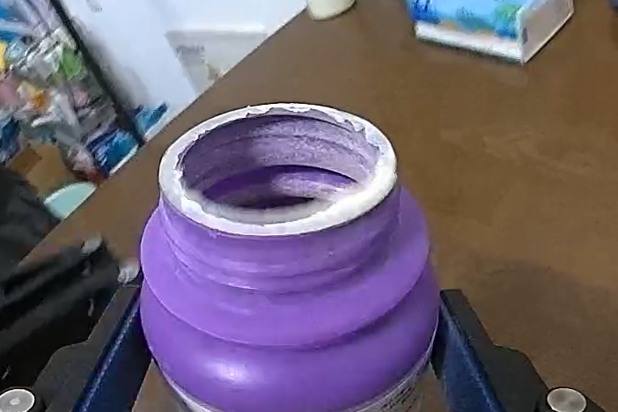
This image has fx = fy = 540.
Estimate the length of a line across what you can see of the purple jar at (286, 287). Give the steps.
Real size ≈ 5.8 cm
Endpoints: (143, 267), (437, 308)
Size in the image = sqrt((437 - 143)^2 + (308 - 267)^2) = 297 px
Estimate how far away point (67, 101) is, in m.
1.820
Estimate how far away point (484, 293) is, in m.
0.296
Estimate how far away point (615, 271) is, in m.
0.266
